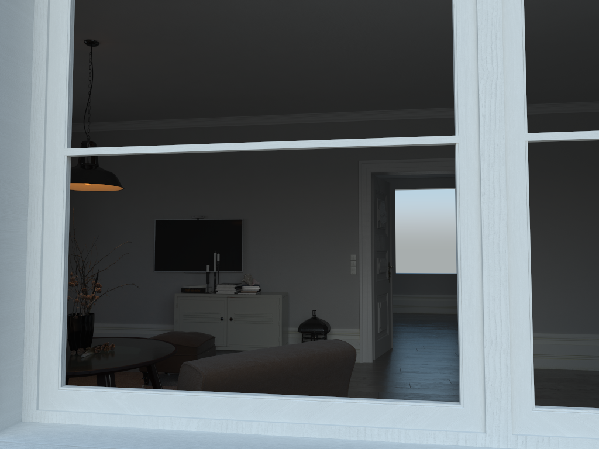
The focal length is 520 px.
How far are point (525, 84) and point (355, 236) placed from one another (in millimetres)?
4571

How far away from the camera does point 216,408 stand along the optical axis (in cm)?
123

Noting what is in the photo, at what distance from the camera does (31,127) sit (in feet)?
4.41

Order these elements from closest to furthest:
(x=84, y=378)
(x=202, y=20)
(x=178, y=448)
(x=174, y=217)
(x=178, y=448), (x=202, y=20), (x=84, y=378), (x=174, y=217)

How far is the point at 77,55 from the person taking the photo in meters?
4.07

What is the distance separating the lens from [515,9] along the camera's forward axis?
46.5 inches

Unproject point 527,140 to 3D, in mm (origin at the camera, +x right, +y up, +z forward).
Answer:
(510, 180, 1160)

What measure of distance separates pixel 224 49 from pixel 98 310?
12.1 ft

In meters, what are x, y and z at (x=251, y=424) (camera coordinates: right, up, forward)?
(-0.11, -0.48, 1.21)

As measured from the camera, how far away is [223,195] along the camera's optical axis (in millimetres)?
5972

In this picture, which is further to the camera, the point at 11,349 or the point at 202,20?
the point at 202,20

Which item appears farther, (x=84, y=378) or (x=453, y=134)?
(x=453, y=134)

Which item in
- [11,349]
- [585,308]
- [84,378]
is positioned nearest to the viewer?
[11,349]

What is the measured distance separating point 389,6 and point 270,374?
7.90 feet

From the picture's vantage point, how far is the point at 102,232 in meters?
6.18

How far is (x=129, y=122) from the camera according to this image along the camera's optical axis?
6.14 meters

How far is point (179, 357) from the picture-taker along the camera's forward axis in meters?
4.48

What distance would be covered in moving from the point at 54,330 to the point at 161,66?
3.44 metres

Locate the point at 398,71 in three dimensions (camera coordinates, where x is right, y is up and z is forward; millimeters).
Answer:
(849, 1281, 4441)

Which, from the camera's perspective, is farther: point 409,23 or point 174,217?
point 174,217

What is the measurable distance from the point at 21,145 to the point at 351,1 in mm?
2436

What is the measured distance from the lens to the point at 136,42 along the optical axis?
12.6 feet

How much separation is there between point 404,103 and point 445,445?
184 inches
